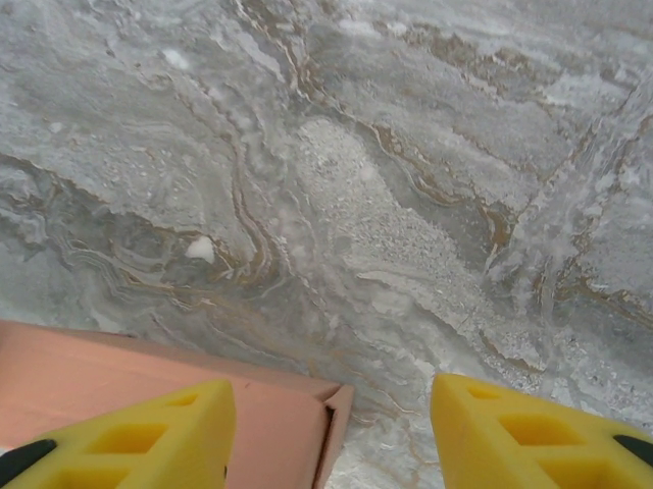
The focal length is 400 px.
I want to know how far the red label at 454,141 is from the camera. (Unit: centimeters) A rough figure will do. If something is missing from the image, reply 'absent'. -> absent
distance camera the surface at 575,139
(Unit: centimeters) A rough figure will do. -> approximately 27 centimeters
